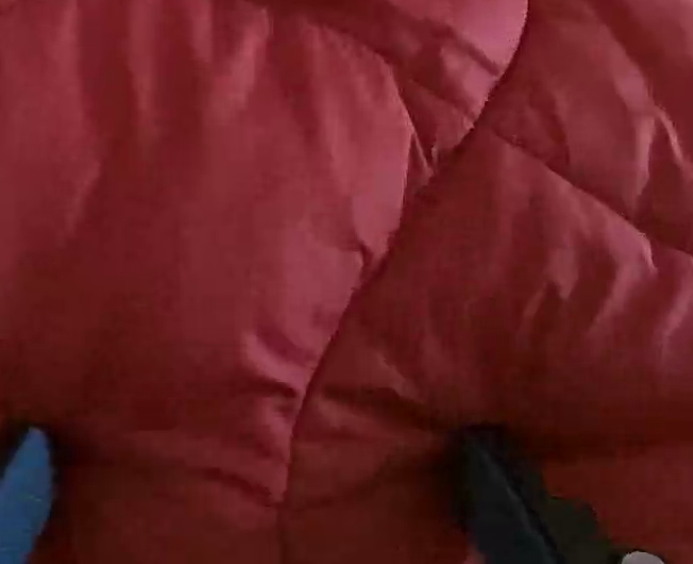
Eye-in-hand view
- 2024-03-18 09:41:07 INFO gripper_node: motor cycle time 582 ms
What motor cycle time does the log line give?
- 582 ms
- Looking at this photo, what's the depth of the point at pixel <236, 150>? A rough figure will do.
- ~11 centimeters
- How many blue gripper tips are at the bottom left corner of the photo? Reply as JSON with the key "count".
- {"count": 1}
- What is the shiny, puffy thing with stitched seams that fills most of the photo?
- Padded, quilted fabric
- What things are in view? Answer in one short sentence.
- Red quilted fabric fills the view, with a blue gripper tip and a dark gripper finger at the bottom edge.
